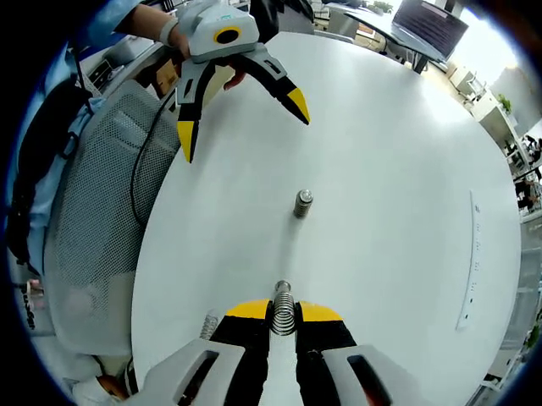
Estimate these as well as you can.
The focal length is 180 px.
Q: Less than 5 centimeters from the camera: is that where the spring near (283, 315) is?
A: no
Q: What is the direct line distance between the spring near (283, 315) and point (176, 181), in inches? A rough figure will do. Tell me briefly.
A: The 3D distance between the spring near (283, 315) and point (176, 181) comes to 9 inches.
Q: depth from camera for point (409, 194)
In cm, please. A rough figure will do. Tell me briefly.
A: Point (409, 194) lies at roughly 22 centimeters from the camera.
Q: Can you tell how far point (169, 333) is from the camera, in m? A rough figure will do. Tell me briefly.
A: Measured from the camera, point (169, 333) is 0.18 meters away.
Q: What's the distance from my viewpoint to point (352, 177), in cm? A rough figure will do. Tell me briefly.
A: The camera is separated from point (352, 177) by 23 centimeters.
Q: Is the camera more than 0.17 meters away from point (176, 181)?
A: yes
